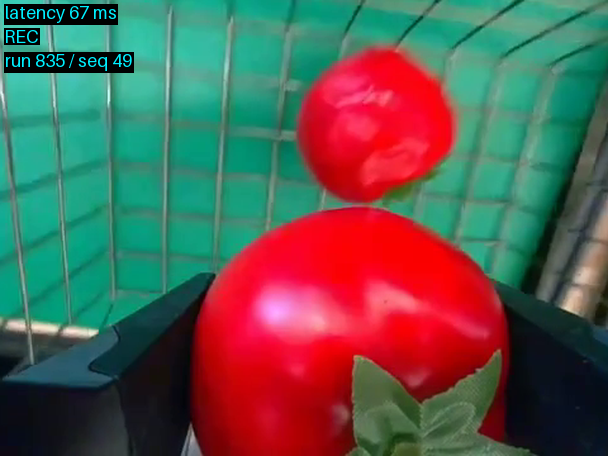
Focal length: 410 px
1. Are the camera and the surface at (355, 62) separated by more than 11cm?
yes
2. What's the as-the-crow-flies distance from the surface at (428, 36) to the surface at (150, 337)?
21.4cm
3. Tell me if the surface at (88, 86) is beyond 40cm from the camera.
no
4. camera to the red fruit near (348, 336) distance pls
6.8cm
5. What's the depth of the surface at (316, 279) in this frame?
7.3cm
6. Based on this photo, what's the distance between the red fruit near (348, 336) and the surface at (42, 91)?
22.1cm
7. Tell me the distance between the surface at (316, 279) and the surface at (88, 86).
19.8cm
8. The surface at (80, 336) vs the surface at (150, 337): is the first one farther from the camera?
yes
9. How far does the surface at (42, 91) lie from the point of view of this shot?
21.3cm
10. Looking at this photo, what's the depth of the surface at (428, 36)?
22.0cm
